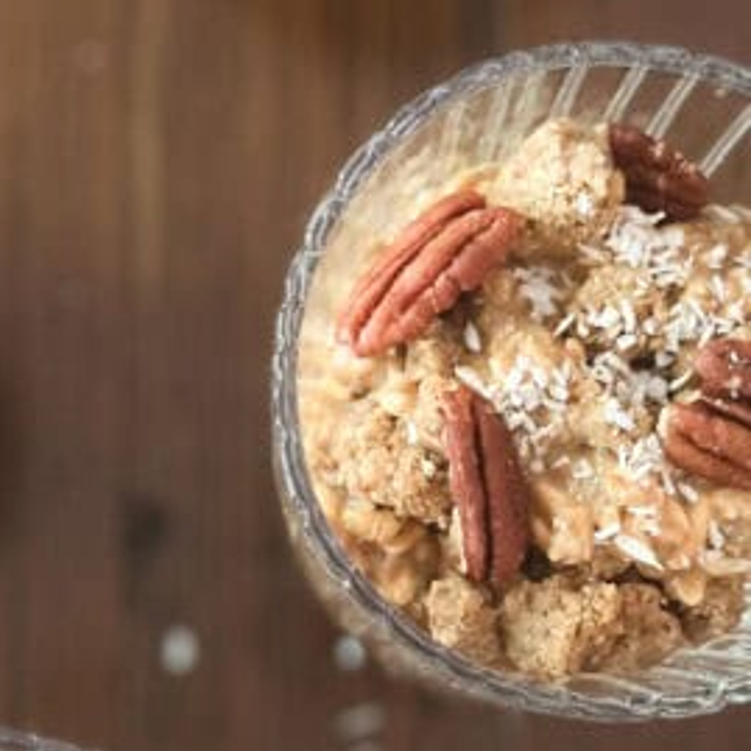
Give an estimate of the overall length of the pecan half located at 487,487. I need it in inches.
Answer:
1.1 in.
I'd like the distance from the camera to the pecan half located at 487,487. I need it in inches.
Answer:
18.0 in.
